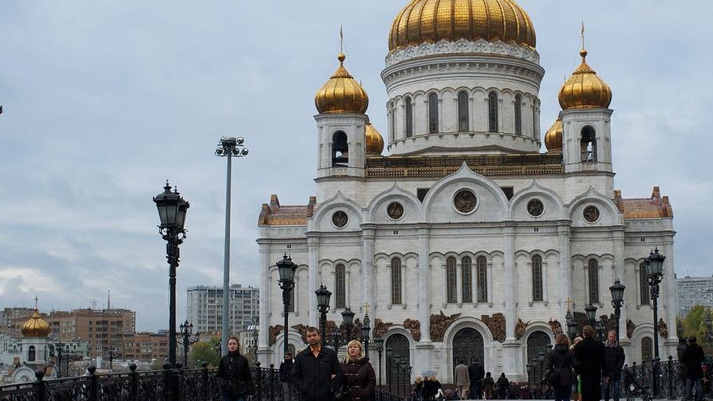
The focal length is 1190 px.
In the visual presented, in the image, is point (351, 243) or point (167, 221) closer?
point (167, 221)

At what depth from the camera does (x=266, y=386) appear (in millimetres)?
30039

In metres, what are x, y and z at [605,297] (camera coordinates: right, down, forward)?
(11.91, 4.65, 56.26)

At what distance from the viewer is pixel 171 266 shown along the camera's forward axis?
68.7ft

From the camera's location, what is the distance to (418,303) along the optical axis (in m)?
56.5

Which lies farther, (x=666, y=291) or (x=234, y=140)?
(x=666, y=291)

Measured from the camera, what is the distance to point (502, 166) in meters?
58.7

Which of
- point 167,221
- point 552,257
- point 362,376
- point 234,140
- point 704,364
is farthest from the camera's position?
point 552,257

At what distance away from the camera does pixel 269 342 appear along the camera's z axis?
192 feet

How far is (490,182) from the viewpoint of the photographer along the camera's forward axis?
2234 inches

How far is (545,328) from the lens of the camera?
182ft

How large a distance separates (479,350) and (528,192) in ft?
25.9

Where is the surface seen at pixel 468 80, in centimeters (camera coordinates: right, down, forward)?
(581, -619, 6126)

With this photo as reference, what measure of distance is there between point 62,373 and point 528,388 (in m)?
32.5

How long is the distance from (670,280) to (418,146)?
1464 centimetres

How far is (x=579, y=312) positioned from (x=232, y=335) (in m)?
41.9

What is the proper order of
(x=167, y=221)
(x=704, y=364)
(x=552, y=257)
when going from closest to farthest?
(x=167, y=221) < (x=704, y=364) < (x=552, y=257)

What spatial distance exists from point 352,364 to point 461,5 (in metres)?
50.8

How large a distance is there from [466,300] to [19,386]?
43.5 metres

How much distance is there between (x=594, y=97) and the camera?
5801 centimetres

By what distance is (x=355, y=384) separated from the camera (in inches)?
516

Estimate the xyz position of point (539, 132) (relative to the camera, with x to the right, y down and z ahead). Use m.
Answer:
(9.80, -3.65, 63.30)

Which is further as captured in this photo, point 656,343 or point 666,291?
point 666,291
